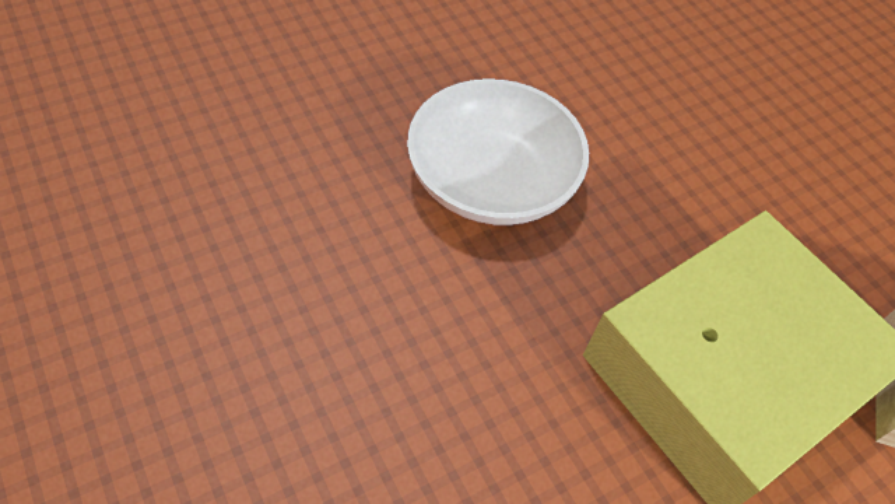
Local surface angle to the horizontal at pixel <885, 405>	90 deg
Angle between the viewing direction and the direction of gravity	34 deg
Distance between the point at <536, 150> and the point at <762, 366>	6.6in
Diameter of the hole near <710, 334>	0.3in
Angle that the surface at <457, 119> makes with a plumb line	47 deg
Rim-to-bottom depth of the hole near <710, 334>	0.3in
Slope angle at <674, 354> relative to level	0 deg
